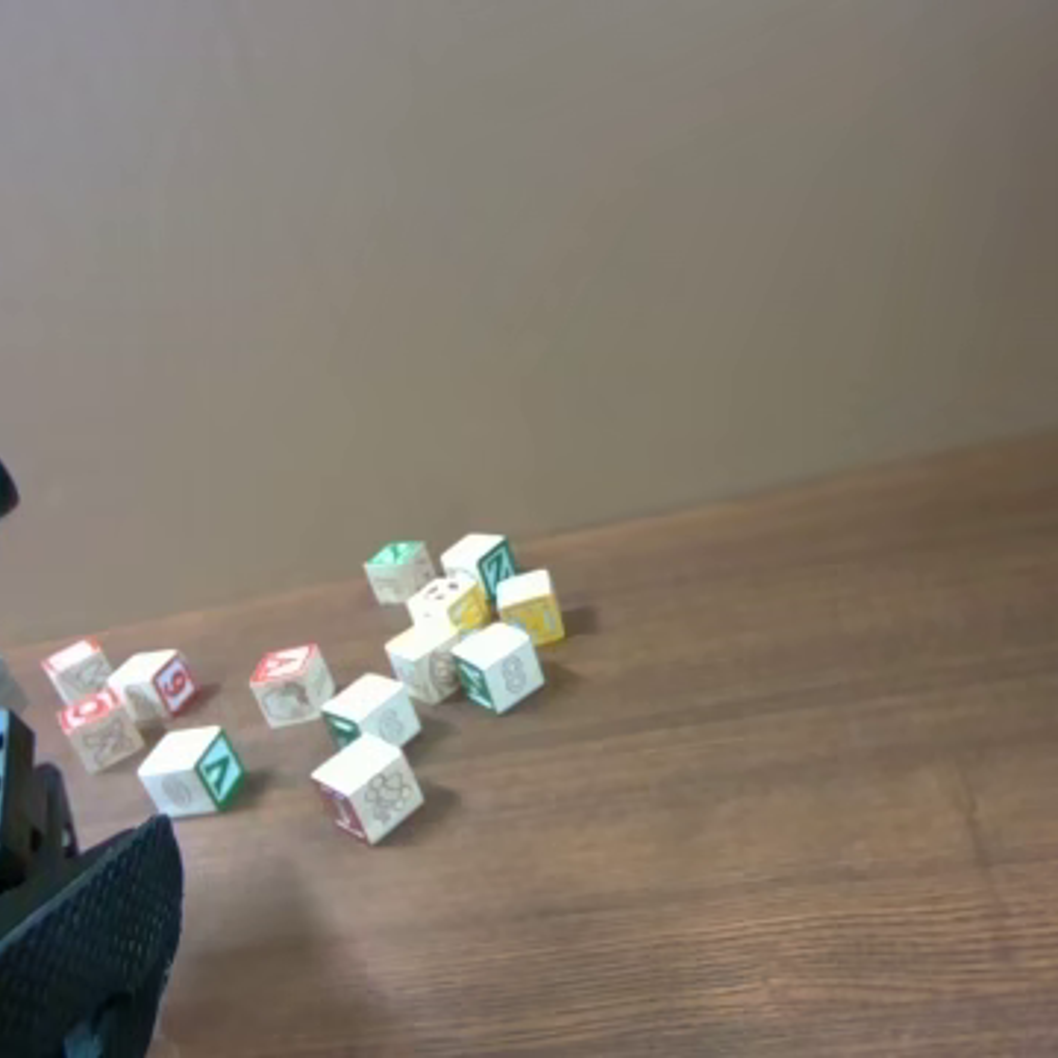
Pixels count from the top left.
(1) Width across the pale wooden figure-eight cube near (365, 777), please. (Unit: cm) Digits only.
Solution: 3.6
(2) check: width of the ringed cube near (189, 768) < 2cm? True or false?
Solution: False.
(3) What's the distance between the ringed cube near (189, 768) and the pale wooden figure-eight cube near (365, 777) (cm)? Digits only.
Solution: 10.2
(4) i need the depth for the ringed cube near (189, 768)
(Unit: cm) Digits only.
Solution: 43.7
